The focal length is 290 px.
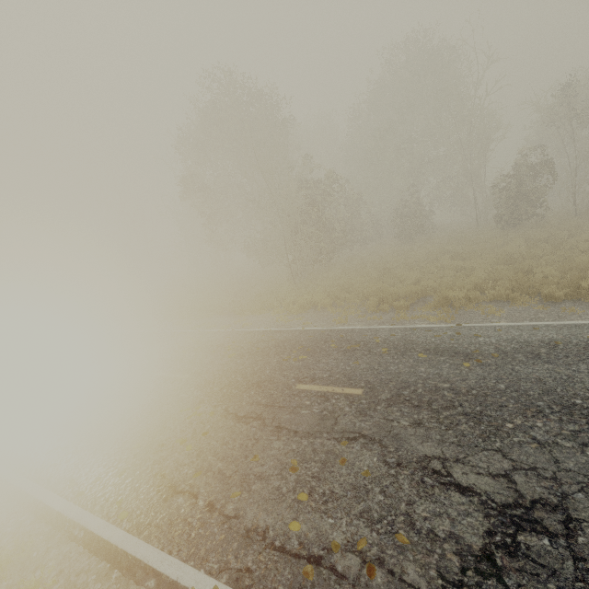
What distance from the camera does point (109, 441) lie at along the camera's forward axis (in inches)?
246

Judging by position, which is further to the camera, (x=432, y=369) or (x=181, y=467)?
(x=432, y=369)

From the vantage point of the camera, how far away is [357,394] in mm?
5852

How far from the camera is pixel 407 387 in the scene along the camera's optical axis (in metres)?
5.71

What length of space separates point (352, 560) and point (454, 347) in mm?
5099

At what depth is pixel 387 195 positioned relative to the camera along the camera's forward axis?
32.6 m

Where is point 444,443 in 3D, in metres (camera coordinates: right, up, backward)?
(2.18, -2.17, -4.30)

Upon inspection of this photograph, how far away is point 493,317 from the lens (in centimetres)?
849

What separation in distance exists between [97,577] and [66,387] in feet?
24.8

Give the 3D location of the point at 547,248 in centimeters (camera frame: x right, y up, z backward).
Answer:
(1177, 216, -1372)

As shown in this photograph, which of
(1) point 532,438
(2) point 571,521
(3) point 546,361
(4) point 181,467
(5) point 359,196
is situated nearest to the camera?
(2) point 571,521

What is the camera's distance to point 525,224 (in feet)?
66.5

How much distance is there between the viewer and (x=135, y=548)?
3.88m

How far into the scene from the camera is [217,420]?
6.06 metres

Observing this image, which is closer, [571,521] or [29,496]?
[571,521]

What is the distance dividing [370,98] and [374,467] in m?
32.9

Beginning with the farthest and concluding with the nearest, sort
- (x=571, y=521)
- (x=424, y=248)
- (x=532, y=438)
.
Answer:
(x=424, y=248)
(x=532, y=438)
(x=571, y=521)

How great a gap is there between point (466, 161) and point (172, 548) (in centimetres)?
2646

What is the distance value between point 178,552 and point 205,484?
927 mm

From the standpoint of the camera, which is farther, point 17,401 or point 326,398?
point 17,401

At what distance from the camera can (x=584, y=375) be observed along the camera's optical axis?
500 cm

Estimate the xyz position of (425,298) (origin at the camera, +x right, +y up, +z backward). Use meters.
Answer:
(5.01, -0.16, -11.25)

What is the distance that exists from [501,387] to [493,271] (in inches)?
342
